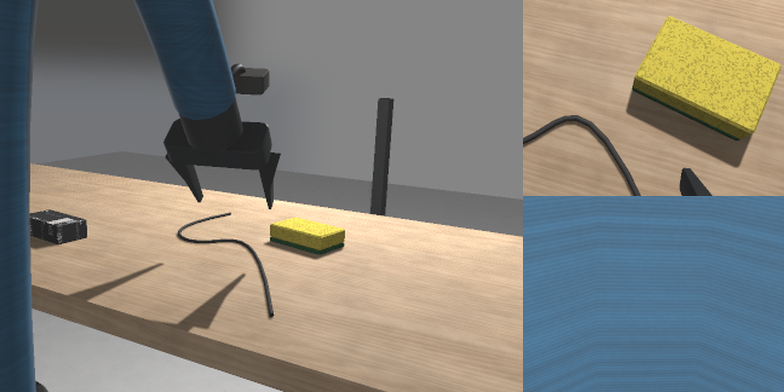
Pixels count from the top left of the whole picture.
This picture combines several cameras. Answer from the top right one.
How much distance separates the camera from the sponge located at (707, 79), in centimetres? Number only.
22.4
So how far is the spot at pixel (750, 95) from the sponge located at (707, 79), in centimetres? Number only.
3.3
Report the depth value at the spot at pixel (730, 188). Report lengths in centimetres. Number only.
22.5
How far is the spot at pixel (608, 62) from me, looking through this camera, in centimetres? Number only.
24.7
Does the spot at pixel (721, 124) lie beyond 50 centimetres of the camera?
No.
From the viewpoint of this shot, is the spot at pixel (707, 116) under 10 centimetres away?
No.
